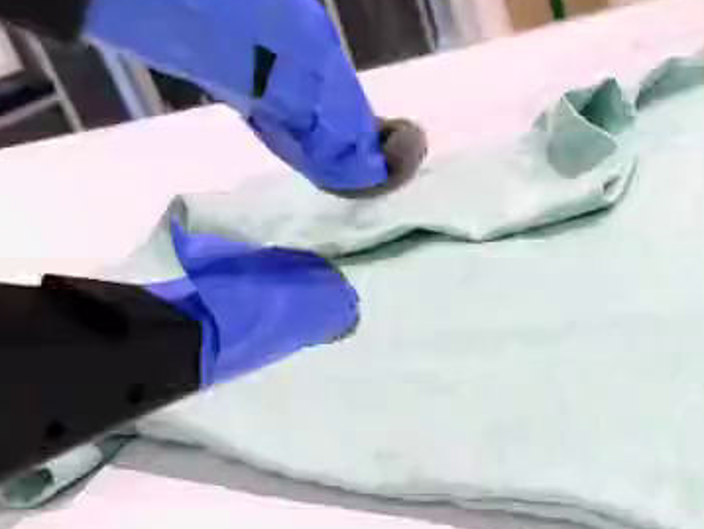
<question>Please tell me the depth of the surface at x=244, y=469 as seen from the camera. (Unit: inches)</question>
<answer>7.3 in</answer>
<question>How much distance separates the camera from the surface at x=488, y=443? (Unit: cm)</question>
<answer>15.2 cm</answer>
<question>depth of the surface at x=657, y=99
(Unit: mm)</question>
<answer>317 mm</answer>
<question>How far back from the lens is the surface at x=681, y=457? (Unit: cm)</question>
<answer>13.3 cm</answer>
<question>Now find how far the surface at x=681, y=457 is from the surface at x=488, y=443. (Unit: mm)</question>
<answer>34 mm</answer>
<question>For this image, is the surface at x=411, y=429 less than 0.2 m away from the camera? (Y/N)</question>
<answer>Y</answer>
